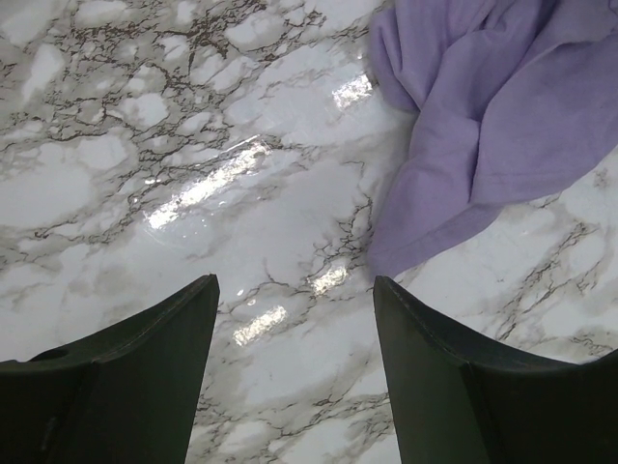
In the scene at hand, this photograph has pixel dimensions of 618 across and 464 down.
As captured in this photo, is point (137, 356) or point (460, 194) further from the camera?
point (460, 194)

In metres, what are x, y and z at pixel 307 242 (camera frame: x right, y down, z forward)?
(-0.003, 0.004, 0.284)

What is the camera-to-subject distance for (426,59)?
0.24 m

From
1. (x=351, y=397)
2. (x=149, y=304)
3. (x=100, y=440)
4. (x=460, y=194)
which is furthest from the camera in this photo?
(x=351, y=397)

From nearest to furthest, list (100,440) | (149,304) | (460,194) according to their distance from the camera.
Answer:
(100,440), (460,194), (149,304)

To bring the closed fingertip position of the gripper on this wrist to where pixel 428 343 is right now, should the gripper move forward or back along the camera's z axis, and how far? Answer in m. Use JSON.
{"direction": "back", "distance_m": 0.066}

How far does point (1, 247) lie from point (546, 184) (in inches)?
15.26

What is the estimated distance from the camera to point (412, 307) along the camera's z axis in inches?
4.25

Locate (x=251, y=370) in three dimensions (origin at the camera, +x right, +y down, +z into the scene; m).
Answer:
(-0.047, 0.105, 0.296)

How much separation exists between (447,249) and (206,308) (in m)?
0.22

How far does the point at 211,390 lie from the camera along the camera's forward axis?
0.30m

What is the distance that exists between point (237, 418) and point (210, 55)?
0.898 ft

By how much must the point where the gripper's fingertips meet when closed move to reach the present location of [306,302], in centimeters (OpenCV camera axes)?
(0.3, 3.2, 14.2)

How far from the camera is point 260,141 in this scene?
0.887ft

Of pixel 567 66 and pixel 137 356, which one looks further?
pixel 567 66

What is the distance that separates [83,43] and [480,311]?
351 mm

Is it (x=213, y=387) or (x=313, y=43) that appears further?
(x=213, y=387)

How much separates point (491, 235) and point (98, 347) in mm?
288

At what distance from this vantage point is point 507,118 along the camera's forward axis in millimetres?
245

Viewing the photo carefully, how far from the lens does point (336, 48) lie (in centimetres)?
26.5

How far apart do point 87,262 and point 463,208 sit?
0.879 ft

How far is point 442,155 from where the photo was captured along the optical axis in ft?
0.80

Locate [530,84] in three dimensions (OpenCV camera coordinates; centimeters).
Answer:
(14.2, -9.8, 24.2)

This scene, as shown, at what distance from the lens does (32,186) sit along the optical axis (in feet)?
0.86

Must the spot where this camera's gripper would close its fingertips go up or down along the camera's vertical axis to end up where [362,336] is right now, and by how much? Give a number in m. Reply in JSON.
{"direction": "down", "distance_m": 0.061}

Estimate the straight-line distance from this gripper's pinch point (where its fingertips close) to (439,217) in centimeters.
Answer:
14.3

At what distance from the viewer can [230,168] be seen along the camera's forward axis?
0.27 m
